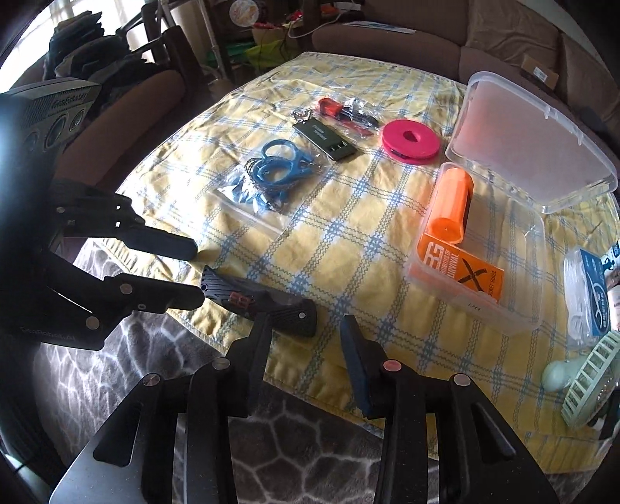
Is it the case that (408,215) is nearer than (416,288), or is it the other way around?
(416,288)

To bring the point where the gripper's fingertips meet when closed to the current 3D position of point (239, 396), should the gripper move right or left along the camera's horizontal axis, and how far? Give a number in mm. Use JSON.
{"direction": "left", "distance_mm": 22}

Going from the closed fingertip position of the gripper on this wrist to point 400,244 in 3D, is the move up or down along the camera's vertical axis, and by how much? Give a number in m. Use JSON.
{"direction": "up", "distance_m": 0.045}

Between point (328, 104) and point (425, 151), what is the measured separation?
4.83 inches

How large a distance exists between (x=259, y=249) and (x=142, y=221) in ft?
0.287

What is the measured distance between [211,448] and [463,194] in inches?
7.24

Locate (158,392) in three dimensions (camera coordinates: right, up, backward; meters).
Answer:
(-0.048, -0.044, -0.058)

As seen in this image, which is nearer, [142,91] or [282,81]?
[282,81]

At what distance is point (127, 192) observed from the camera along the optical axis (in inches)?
8.65

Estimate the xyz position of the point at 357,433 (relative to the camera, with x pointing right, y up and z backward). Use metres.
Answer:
(0.029, -0.096, -0.102)

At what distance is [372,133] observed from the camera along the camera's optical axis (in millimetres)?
212

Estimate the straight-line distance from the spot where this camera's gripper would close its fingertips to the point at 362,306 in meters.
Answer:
0.034

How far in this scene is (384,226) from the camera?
0.511 feet

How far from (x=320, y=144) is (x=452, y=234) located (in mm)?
140

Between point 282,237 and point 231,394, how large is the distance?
11.4cm

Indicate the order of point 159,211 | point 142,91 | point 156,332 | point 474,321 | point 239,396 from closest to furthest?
point 239,396 < point 474,321 < point 156,332 < point 159,211 < point 142,91

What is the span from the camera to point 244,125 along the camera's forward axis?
9.79 inches

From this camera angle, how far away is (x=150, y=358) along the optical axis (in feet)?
0.432

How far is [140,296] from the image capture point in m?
0.101

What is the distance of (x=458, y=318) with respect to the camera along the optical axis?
0.123 meters

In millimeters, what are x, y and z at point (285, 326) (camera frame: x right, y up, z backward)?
(-11, -38, -130)

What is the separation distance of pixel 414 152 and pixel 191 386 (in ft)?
0.726

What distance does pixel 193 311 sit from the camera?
145mm

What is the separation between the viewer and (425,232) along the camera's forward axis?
0.476ft

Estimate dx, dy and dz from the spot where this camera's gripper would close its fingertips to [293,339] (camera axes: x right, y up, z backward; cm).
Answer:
(-0.8, -1.0, -0.1)

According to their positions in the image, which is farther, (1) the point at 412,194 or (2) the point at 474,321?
(1) the point at 412,194

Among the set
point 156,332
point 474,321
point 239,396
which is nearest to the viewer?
point 239,396
